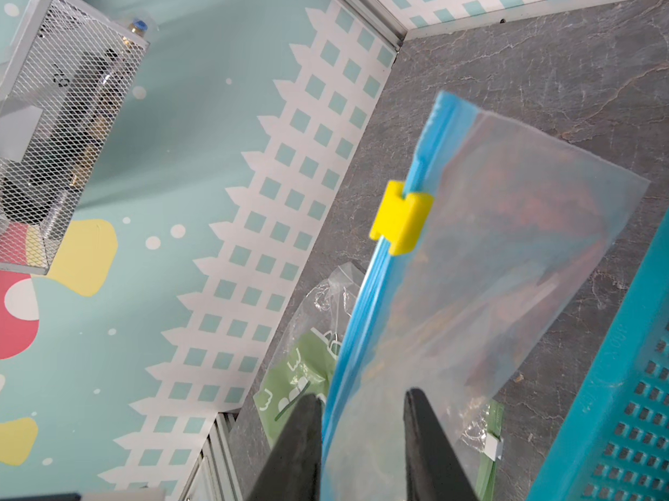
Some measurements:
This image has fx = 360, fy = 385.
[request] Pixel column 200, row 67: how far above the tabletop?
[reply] 251 mm
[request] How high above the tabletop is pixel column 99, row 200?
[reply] 299 mm
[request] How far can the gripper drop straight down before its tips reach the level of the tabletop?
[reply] 244 mm
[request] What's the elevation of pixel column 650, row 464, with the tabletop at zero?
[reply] 49 mm
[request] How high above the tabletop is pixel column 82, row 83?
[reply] 353 mm
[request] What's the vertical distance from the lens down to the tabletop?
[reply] 318 mm
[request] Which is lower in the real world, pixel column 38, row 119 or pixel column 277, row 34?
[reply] Pixel column 277, row 34
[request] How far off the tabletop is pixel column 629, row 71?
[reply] 0 mm
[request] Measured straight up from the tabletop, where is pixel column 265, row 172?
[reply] 101 mm
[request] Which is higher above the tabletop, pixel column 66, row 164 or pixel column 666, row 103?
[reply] Pixel column 66, row 164
